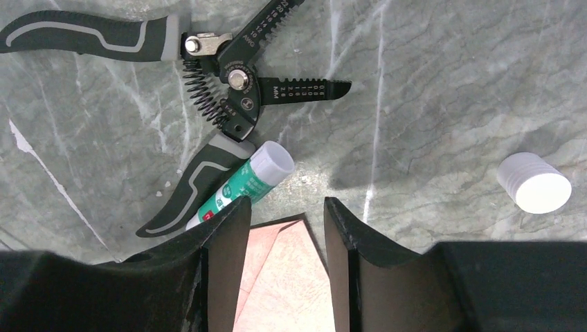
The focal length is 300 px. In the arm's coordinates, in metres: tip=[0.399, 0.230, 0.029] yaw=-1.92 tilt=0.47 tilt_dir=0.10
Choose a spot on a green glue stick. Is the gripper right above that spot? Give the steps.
Green glue stick: at (268, 167)
Where the gripper would land: (295, 185)
Gap right in the image ≈ -0.007 m
Gap up in the image ≈ 0.020 m
Image right, in the arm's axes = (cos(yaw), sin(yaw)) = (cos(-1.92), sin(-1.92)) = (-0.342, -0.940)
Image up, in the arm's axes = (-sin(yaw), cos(yaw)) = (0.940, -0.342)
Move = gap right × image right + gap up × image up = -0.007 × (-0.342, -0.940) + 0.020 × (0.940, -0.342) = (0.021, 0.000) m
Target = tip + move = (0.399, 0.230) + (0.021, 0.000) = (0.420, 0.230) m
Distance to move = √(0.021² + 0.000²) = 0.021 m
Lined up (within 0.02 m)? 0.021 ≥ 0.02, so no
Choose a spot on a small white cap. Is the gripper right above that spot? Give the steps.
Small white cap: at (534, 183)
Where the gripper would land: (295, 185)
Gap right in the image ≈ 0.104 m
Gap up in the image ≈ 0.022 m
Image right, in the arm's axes = (cos(yaw), sin(yaw)) = (cos(-1.92), sin(-1.92)) = (-0.342, -0.940)
Image up, in the arm's axes = (-sin(yaw), cos(yaw)) = (0.940, -0.342)
Move = gap right × image right + gap up × image up = 0.104 × (-0.342, -0.940) + 0.022 × (0.940, -0.342) = (-0.015, -0.105) m
Target = tip + move = (0.399, 0.230) + (-0.015, -0.105) = (0.384, 0.125) m
Distance to move = √((-0.015)² + (-0.105)²) = 0.106 m
Lined up (within 0.02 m)? 0.106 ≥ 0.02, so no
